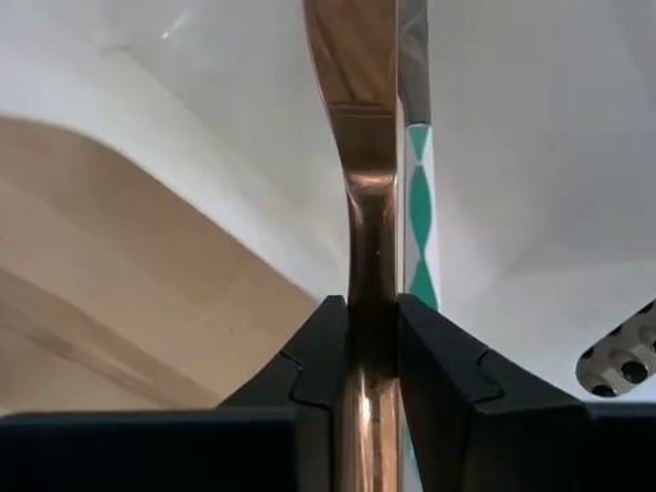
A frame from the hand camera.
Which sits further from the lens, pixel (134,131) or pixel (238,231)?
pixel (238,231)

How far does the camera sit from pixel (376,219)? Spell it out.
one hundred two millimetres

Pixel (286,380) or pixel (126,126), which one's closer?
pixel (286,380)

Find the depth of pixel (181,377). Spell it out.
one hundred ninety millimetres

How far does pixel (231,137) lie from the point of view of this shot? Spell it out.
one hundred fifty millimetres

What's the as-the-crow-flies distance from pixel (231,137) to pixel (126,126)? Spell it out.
thirty-three millimetres

